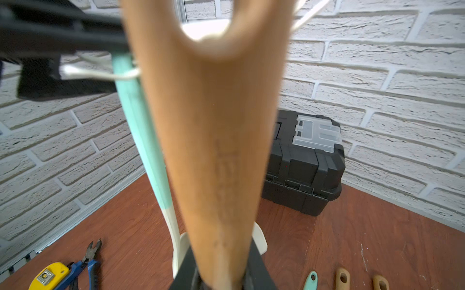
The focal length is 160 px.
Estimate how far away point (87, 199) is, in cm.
52.1
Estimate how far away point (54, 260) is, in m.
0.38
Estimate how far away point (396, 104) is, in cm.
34.5
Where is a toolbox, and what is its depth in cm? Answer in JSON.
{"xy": [306, 168], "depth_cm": 33.8}
